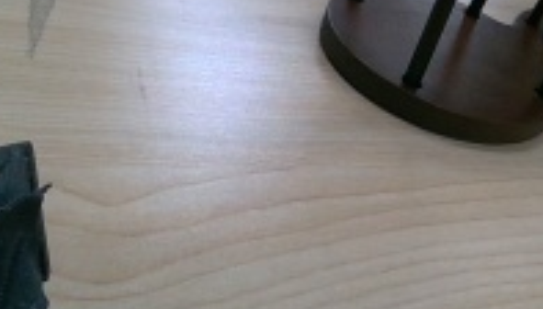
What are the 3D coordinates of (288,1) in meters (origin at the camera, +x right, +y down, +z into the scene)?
(0.008, -0.072, 0.280)

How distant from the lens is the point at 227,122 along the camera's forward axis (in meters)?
0.200

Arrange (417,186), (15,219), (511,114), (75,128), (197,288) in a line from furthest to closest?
1. (511,114)
2. (417,186)
3. (75,128)
4. (197,288)
5. (15,219)

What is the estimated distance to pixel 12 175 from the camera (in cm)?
7.8

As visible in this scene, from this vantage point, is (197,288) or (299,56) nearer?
(197,288)

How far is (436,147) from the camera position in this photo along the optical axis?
221 millimetres

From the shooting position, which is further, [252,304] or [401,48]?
[401,48]

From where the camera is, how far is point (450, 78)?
0.239 meters

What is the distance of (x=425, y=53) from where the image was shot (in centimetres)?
21.9

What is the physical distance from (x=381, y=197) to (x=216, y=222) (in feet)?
0.187

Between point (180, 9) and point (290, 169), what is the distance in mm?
97

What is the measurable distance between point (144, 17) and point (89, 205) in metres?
0.102

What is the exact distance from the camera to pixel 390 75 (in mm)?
227

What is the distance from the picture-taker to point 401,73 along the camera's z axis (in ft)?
0.756

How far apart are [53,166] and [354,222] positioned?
88 mm

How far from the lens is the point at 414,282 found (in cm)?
16.7

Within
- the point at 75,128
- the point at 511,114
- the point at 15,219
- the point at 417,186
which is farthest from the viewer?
the point at 511,114

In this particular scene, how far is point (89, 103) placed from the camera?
189 mm

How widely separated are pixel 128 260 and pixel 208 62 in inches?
3.84

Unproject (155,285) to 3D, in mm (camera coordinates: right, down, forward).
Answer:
(-28, 32, 146)

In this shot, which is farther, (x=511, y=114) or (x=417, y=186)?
(x=511, y=114)

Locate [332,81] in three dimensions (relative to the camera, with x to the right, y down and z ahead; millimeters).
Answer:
(24, -29, 236)

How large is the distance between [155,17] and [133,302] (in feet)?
0.435
